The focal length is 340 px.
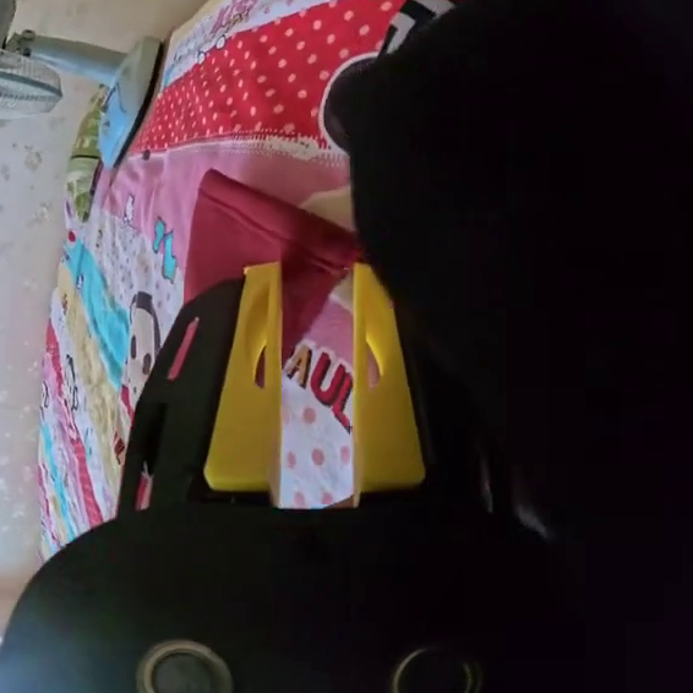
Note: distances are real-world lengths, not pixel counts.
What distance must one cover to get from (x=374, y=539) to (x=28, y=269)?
1.255 metres

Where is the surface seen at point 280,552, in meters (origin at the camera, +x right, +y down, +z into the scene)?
(-0.009, 0.033, 0.049)

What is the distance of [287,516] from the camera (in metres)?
0.054

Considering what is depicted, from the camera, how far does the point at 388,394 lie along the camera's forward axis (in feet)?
0.261

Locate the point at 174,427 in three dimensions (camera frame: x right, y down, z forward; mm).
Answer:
(-37, 19, 69)

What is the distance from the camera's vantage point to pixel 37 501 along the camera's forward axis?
29.40 inches

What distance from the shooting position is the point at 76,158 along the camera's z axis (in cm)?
58.4

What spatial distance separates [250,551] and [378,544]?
0.020 metres

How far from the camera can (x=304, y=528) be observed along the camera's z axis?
0.052 meters

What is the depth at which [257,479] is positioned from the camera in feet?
0.213

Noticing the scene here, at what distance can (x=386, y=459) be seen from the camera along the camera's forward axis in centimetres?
7.0

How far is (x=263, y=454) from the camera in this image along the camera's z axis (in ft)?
0.223

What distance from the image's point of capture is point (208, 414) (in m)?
0.072

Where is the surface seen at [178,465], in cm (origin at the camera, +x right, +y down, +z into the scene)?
(-3.4, 2.6, 6.4)
